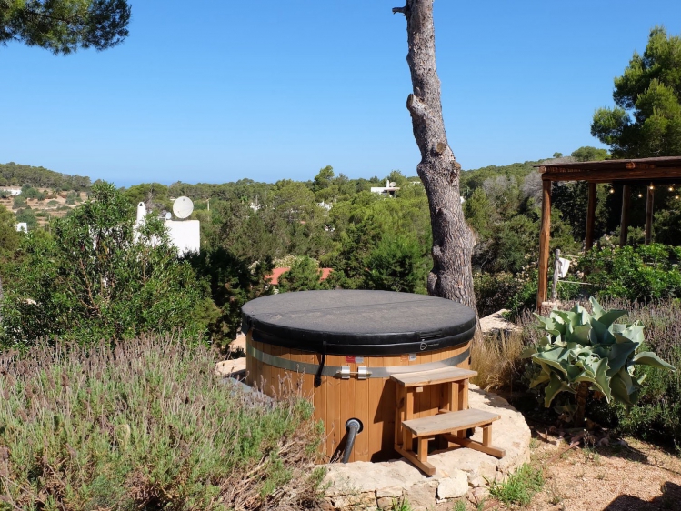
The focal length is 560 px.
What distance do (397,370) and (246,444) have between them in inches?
52.3

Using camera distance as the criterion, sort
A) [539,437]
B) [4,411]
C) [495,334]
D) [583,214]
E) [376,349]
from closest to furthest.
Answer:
1. [4,411]
2. [376,349]
3. [539,437]
4. [495,334]
5. [583,214]

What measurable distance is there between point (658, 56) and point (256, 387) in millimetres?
17855

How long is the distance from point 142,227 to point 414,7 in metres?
4.18

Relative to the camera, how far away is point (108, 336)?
14.5 feet

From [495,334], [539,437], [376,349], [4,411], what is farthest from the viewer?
[495,334]

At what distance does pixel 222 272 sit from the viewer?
23.6 feet

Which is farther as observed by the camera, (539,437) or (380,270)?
(380,270)

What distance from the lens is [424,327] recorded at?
3848 millimetres

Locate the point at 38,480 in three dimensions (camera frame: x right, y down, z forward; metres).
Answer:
(-1.30, 0.96, 2.36)

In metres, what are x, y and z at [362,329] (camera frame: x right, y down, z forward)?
(0.15, 0.51, 3.79)

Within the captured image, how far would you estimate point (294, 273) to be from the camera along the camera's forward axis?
8.08 m

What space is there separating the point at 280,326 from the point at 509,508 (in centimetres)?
186

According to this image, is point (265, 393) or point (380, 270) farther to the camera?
point (380, 270)

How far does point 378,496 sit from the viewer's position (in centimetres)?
327

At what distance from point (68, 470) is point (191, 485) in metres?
0.51

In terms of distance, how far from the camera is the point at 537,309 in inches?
311

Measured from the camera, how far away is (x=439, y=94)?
6.78 metres

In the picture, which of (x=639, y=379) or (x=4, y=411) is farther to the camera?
(x=639, y=379)

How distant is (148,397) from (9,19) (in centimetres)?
748

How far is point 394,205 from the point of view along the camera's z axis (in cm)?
3774

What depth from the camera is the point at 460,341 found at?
407 cm

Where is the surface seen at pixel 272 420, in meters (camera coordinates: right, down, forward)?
(-0.37, 0.88, 2.96)
